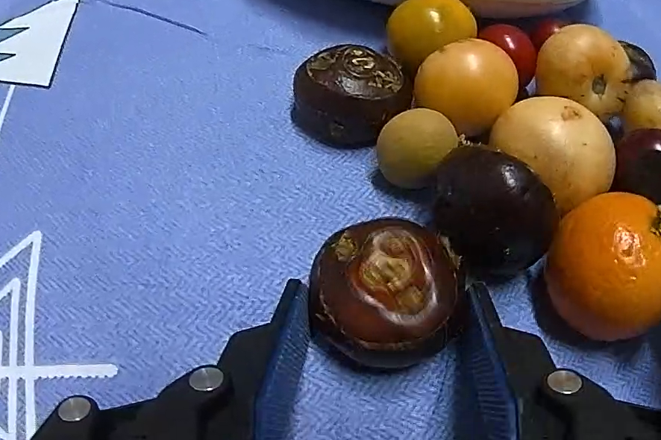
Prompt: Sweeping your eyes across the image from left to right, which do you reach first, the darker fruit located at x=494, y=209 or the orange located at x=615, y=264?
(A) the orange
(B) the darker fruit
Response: (B)

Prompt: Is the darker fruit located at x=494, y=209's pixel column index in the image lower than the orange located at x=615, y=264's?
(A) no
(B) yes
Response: (B)

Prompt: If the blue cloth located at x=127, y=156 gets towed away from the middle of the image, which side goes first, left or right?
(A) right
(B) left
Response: (B)

